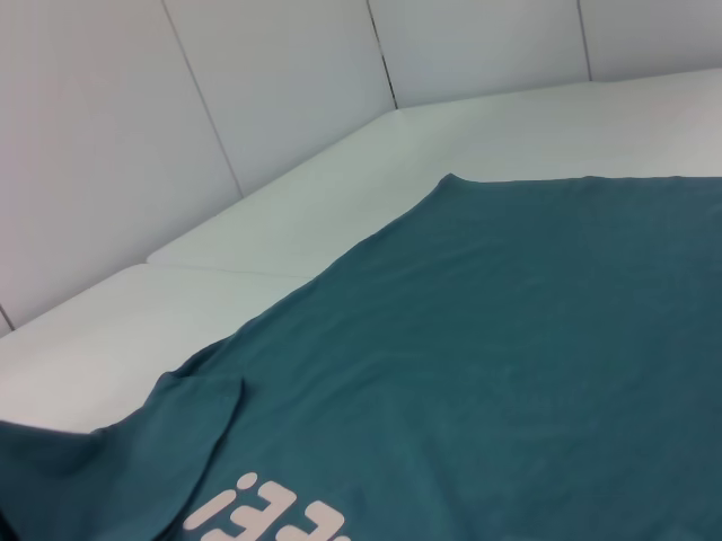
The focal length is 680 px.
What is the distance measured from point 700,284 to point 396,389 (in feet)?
0.709

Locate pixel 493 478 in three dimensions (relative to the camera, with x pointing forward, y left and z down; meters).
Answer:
(0.362, -0.066, 0.109)

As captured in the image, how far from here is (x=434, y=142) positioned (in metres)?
1.008

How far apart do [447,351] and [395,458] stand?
112 millimetres

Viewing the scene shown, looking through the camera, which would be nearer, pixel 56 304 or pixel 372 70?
pixel 56 304

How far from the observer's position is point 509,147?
0.880m

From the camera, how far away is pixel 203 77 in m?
1.001

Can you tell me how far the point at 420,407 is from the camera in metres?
0.438

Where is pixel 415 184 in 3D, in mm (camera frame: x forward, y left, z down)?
(864, -61, -112)

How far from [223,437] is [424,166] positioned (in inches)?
21.31

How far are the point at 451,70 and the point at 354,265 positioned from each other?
1.951 ft

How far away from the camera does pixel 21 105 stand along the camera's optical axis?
0.835 m

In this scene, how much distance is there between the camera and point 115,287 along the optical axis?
0.862 meters

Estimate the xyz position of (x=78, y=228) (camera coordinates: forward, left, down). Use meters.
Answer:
(0.896, 0.376, -0.057)

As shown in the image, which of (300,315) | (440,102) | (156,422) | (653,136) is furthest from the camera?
(440,102)

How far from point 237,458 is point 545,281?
10.52 inches

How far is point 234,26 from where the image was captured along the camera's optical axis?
102.5cm

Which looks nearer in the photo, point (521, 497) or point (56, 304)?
point (521, 497)

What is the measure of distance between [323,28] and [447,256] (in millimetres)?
654

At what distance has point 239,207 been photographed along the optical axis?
3.373 feet

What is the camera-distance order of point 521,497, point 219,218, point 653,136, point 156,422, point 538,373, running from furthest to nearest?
point 219,218 → point 653,136 → point 156,422 → point 538,373 → point 521,497

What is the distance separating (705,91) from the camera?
827 millimetres

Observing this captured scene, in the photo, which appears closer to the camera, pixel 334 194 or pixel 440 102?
pixel 334 194
